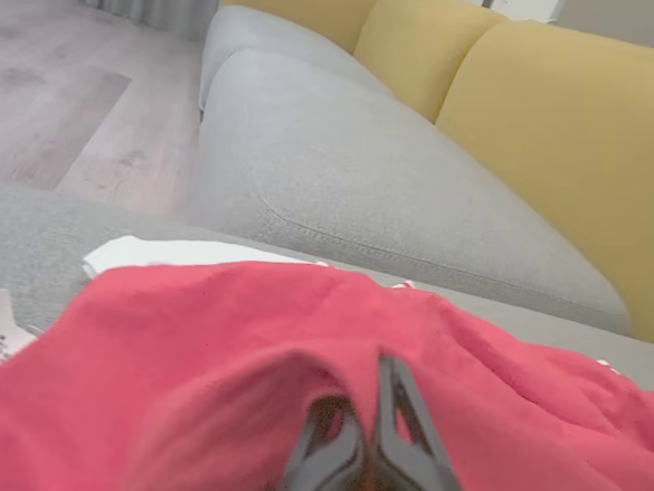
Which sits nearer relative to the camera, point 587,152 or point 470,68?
point 587,152

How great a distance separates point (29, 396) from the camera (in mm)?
166

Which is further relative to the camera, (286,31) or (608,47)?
(286,31)

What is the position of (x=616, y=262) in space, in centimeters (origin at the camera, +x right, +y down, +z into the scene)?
(44.4, 2.4, 81.6)

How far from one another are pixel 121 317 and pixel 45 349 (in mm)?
26

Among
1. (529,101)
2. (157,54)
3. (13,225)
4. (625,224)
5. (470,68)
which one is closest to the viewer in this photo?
(13,225)

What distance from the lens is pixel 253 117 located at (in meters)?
0.853

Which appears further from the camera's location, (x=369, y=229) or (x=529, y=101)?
(x=529, y=101)

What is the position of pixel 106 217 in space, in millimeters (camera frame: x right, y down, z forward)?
(-131, -16, 341)

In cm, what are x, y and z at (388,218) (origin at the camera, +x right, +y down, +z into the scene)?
(6.9, -2.9, 61.4)

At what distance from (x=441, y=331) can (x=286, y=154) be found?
491 millimetres

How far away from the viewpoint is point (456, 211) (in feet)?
2.283

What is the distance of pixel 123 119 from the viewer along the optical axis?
1729 mm

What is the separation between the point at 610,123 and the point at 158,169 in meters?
1.058

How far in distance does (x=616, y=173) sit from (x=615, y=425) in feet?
2.395

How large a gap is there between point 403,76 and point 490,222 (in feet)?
4.366

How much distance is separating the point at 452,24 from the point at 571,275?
4.075ft

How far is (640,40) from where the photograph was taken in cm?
137.0

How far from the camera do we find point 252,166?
667 mm

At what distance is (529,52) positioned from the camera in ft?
4.152

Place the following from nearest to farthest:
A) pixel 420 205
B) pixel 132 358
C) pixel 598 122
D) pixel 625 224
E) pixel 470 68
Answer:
pixel 132 358
pixel 420 205
pixel 625 224
pixel 598 122
pixel 470 68

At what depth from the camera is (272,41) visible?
5.503 ft

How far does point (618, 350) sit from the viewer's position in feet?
1.415
